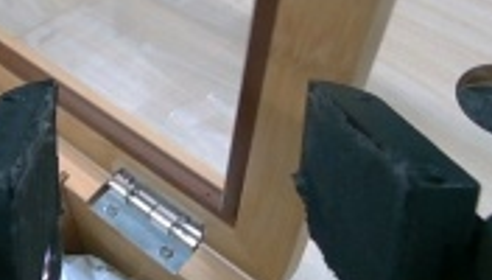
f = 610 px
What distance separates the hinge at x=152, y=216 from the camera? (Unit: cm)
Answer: 20.0
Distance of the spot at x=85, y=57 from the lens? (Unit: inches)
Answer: 7.8
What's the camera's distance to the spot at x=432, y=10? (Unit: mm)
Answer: 375
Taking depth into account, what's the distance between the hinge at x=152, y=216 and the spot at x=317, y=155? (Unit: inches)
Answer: 4.4
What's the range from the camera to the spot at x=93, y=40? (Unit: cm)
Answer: 19.5
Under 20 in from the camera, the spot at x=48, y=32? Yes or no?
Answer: yes
